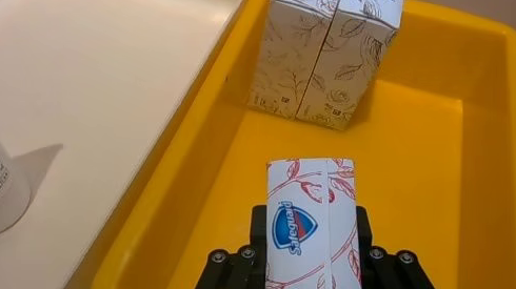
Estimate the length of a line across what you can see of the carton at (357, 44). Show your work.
Actual size ≈ 3.3 cm
Edges: (328, 34), (383, 54)
Size in the image = √((383 − 328)² + (54 − 34)²) = 59 px
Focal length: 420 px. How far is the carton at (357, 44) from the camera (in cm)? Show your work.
Depth = focal length × actual size ÷ size in the image = 420 × 3.3 ÷ 59 = 23.5 cm
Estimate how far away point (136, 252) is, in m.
0.172
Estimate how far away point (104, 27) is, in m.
0.348
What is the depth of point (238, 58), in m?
0.244
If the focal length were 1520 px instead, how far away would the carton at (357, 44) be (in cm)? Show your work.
Depth = focal length × actual size ÷ size in the image = 1520 × 3.3 ÷ 59 = 85.0 cm
